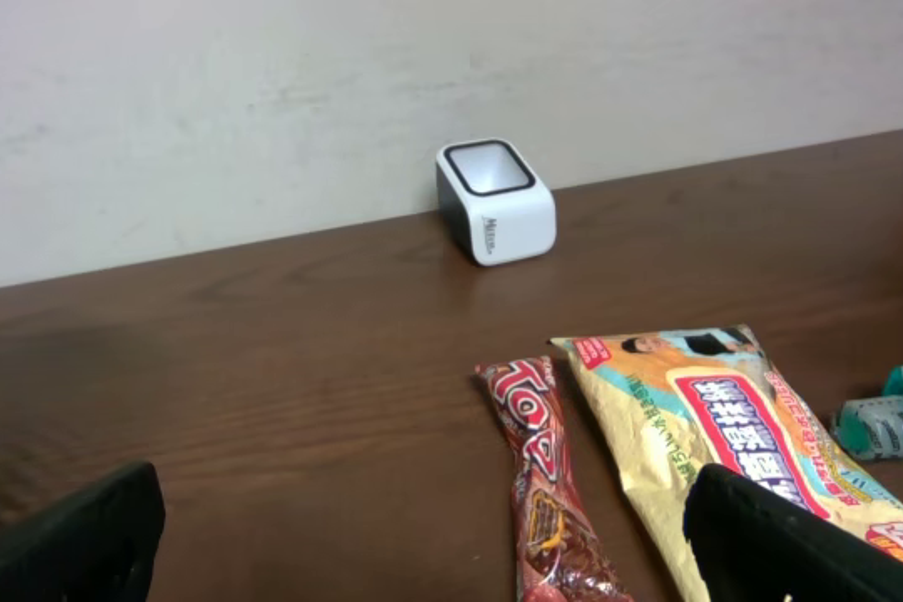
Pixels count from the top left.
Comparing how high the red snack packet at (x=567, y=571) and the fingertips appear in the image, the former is lower.
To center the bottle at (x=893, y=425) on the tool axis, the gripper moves 9.9 inches right and 4.4 inches down.
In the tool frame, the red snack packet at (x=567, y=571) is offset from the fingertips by 2.5 inches right, 5.3 inches down and 3.5 inches forward.
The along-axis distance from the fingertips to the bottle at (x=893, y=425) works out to 6.2 inches.
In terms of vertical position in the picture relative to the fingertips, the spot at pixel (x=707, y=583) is further down.
